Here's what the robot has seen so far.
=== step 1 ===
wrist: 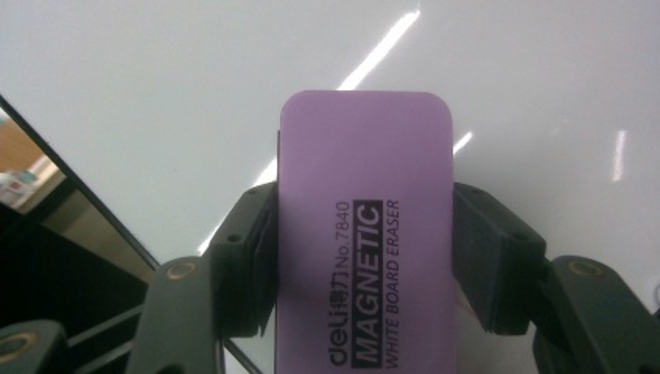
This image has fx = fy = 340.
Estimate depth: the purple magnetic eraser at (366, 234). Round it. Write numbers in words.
Ten centimetres.

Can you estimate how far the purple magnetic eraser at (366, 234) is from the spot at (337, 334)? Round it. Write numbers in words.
Three centimetres.

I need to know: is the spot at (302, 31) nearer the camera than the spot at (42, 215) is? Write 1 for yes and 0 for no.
1

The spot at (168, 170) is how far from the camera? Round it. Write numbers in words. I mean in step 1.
Thirteen centimetres.

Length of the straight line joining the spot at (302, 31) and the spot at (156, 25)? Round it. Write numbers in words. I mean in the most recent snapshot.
Six centimetres.

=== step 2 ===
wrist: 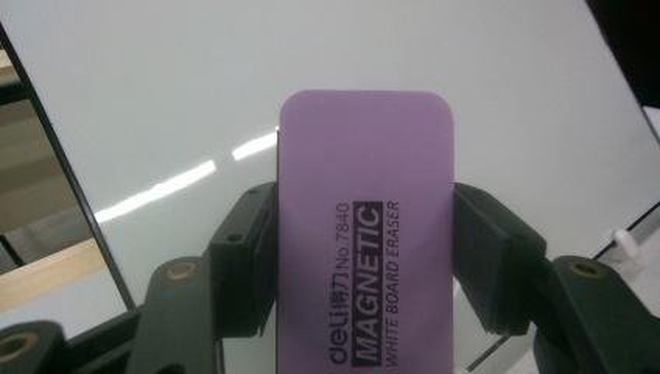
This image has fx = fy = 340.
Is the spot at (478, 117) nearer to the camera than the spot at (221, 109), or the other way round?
The spot at (221, 109).

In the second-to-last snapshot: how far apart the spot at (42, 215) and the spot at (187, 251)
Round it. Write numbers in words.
One hundred nine centimetres.

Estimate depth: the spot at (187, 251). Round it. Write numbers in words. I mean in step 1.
Twelve centimetres.

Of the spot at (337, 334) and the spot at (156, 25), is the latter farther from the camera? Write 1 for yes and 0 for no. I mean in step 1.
1

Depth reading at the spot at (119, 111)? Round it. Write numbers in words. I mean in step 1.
Thirteen centimetres.

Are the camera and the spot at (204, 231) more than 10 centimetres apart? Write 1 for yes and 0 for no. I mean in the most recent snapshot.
1

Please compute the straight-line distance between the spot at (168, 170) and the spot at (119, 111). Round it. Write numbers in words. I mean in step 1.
Three centimetres.

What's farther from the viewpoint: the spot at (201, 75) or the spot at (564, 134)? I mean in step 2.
The spot at (564, 134).

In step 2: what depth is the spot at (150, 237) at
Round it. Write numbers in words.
Fifteen centimetres.

